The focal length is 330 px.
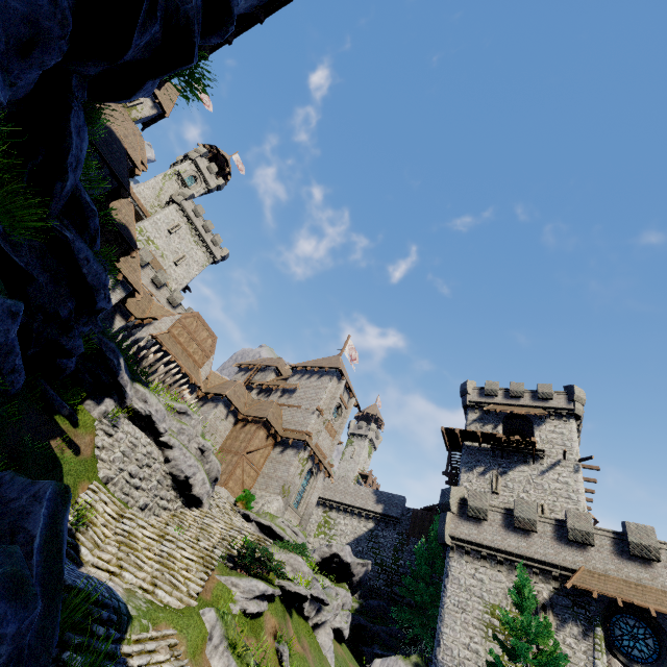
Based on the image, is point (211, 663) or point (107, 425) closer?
point (211, 663)

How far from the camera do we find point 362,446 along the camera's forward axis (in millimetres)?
74438

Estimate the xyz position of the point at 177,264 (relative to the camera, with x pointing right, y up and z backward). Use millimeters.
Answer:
(-22746, 10118, -48688)

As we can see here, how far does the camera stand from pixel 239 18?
11.2 meters

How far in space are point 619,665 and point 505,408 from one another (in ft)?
67.0

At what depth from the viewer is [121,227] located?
65.5 ft

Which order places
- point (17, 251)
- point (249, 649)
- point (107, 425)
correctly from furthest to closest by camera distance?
point (107, 425), point (249, 649), point (17, 251)

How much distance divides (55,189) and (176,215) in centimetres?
4768

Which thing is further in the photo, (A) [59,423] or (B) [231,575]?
(B) [231,575]

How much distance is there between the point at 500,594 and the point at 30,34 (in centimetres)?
2969

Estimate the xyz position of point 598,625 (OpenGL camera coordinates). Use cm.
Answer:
(1453, -1601, -1827)

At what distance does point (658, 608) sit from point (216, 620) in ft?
73.3

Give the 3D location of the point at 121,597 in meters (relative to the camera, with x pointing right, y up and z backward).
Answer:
(-5.51, -6.86, -8.66)

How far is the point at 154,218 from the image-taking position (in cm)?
4616

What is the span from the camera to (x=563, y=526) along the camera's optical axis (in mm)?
21828

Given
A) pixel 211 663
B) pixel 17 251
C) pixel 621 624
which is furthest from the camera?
pixel 621 624

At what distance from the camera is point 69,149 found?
6430 millimetres

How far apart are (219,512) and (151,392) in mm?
10205

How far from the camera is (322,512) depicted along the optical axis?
140 feet

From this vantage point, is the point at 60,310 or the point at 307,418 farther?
the point at 307,418

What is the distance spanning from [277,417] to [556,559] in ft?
77.9

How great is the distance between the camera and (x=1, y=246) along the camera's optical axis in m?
6.98

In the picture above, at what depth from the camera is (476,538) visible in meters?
23.1
